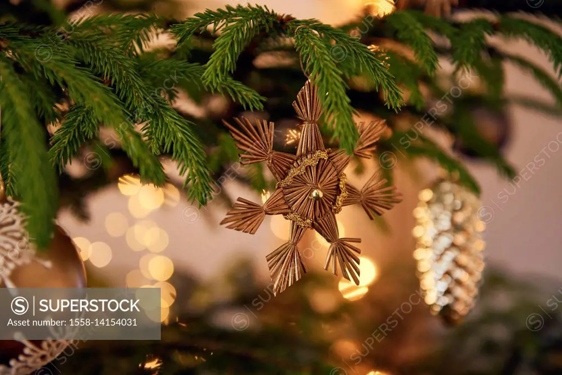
open gripper how much for the fir branch at (x=156, y=123)? I need it in mm.
Answer: 31 millimeters
how far between the fir branch at (x=156, y=123) and the evergreen sprig at (x=328, y=85)
I need it in mm.
Answer: 89 millimeters
